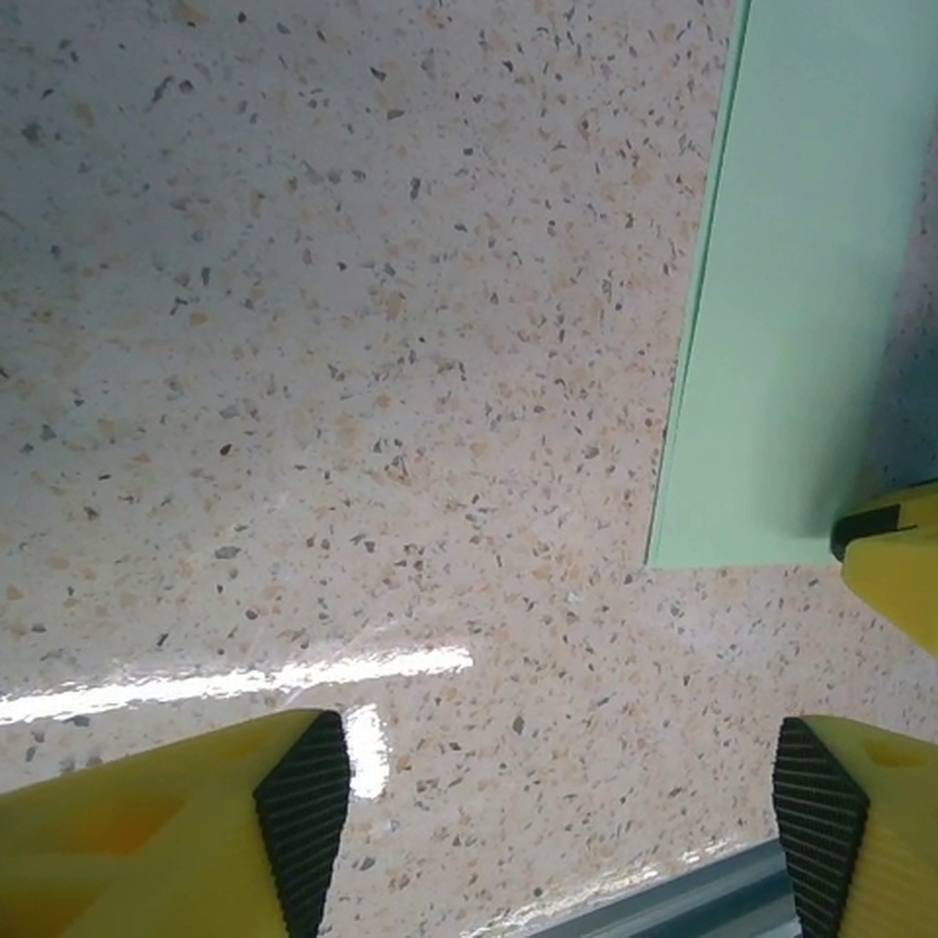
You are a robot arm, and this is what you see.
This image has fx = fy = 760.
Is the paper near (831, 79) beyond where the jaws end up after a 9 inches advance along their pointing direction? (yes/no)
no
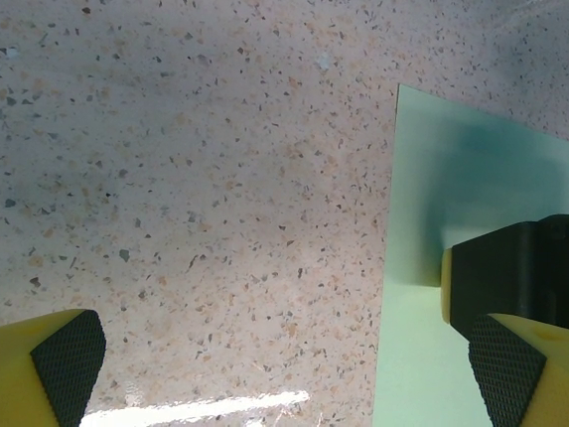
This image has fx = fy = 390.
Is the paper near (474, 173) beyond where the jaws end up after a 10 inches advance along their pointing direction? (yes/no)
no
